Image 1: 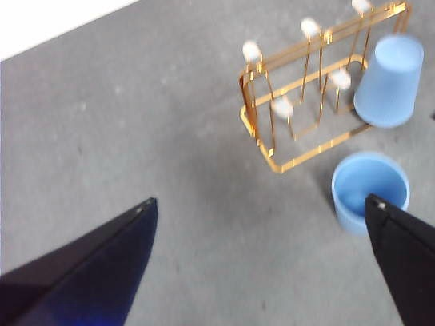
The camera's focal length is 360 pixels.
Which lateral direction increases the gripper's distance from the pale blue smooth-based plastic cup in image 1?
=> left
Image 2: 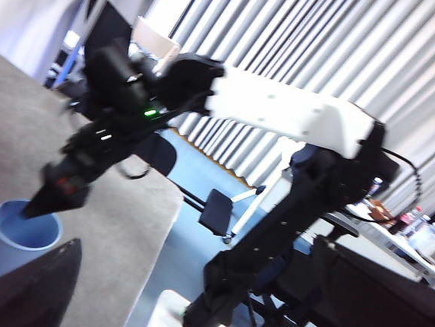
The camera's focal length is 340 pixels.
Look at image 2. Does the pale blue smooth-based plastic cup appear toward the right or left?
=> left
